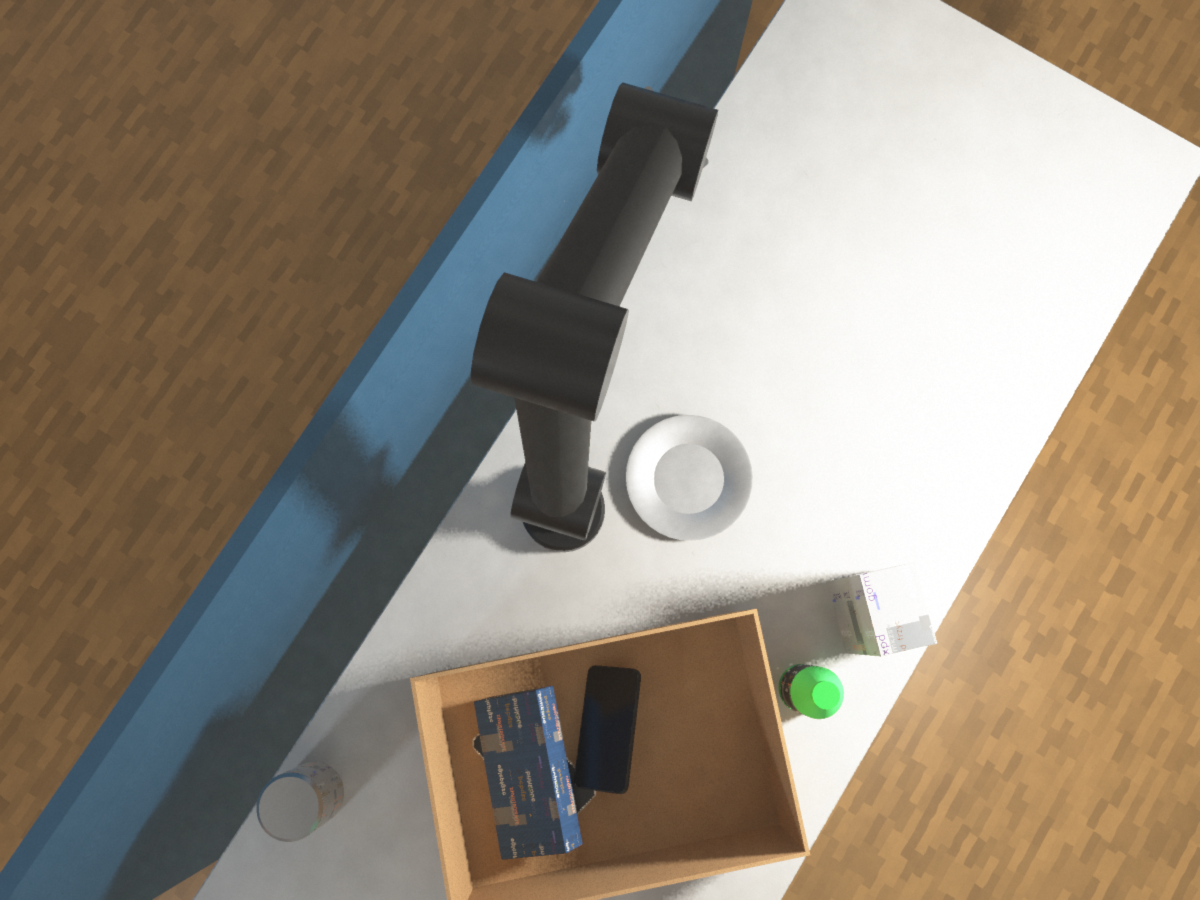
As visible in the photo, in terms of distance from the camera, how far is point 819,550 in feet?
4.535

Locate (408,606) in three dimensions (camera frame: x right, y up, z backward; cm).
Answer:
(-23.6, -19.3, -137.1)

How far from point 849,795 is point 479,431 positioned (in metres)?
0.929

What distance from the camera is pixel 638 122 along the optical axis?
0.919 m

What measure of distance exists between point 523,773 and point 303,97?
147.9 centimetres

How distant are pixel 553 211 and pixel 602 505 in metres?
0.370

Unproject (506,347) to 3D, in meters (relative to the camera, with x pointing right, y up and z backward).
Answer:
(-0.059, 0.065, -0.707)

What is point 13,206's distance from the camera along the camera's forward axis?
7.040 ft

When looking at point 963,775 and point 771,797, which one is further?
point 963,775

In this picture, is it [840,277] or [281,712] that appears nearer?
[840,277]

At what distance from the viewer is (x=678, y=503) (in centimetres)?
138.7

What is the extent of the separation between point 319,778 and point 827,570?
0.651 m

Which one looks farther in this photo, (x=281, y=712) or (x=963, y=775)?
(x=963, y=775)

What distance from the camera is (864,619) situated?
1227 mm

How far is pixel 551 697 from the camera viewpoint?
1303mm

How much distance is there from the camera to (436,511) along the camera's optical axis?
5.895 ft

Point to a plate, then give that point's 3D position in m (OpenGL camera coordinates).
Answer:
(689, 477), at (0.112, -0.034, -1.393)

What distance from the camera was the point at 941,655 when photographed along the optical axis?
2.011 m
